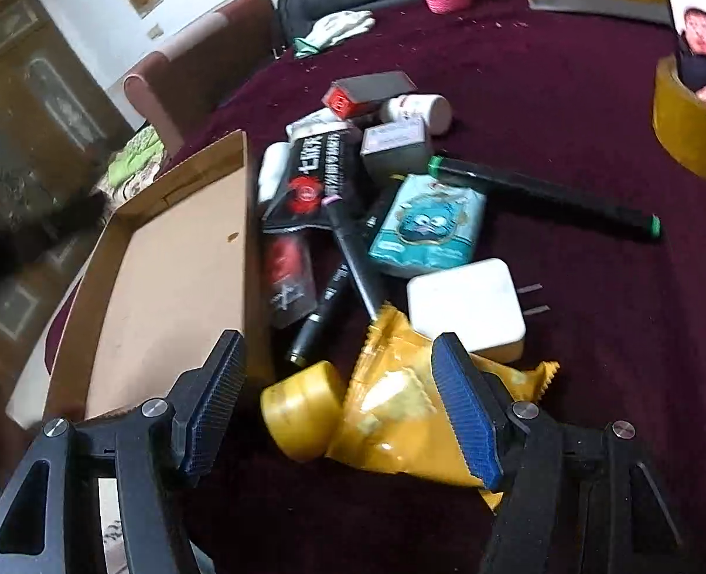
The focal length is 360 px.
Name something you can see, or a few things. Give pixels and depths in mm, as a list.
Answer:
- padded chair (202, 63): 1270 mm
- bench (576, 162): 200 mm

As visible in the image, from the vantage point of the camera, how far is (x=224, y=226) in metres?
0.302

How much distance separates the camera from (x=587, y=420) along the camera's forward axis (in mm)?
122

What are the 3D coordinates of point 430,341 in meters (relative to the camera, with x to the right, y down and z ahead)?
(0.029, 0.021, 0.134)

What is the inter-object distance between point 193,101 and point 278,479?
62.19 inches

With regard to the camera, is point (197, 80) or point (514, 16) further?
point (197, 80)

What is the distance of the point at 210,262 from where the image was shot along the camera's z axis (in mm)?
279

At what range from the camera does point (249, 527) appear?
0.148 meters

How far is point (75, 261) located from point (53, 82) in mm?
1638

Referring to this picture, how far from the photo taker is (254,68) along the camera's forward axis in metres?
1.514

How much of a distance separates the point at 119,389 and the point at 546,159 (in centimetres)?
35.6

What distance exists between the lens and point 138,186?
1704 millimetres

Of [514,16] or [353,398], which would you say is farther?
[514,16]

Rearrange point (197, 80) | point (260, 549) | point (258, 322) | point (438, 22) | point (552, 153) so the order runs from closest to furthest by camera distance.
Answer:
1. point (260, 549)
2. point (258, 322)
3. point (552, 153)
4. point (438, 22)
5. point (197, 80)

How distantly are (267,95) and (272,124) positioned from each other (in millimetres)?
139

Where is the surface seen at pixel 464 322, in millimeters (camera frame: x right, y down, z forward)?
(48, 16, 150)

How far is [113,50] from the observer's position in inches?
77.90

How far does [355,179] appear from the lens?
0.241 metres
